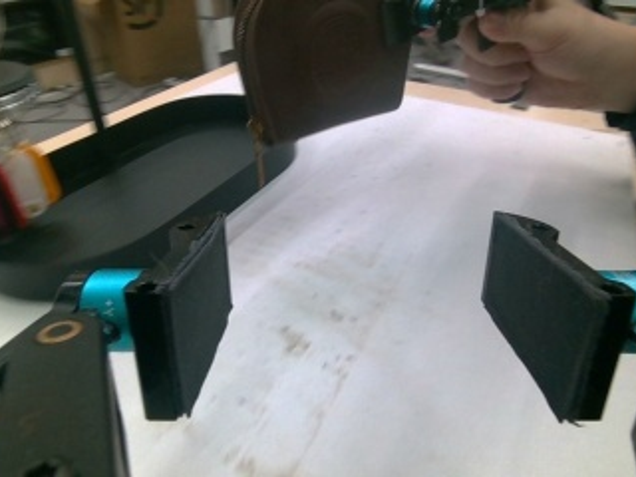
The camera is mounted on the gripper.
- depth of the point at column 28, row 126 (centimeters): 197.6
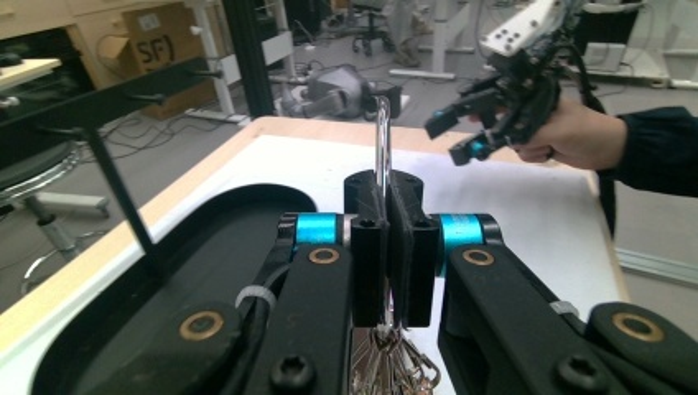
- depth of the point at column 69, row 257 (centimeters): 108.3
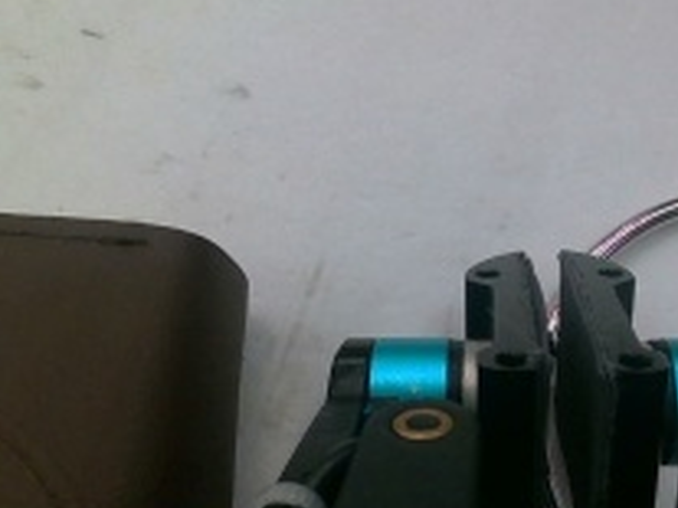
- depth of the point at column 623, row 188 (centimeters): 12.0
